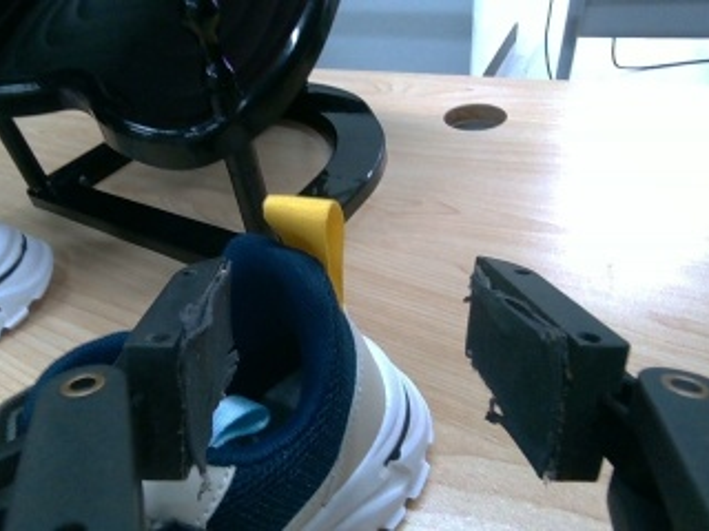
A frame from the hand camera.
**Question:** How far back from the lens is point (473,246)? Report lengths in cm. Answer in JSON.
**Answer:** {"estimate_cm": 28.9}

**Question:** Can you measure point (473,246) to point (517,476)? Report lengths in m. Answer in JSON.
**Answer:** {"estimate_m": 0.136}

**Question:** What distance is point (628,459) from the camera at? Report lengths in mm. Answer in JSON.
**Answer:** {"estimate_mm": 69}

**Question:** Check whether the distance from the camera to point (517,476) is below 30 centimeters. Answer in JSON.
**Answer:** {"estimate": true}

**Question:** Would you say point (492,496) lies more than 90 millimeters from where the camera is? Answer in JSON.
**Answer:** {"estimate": true}

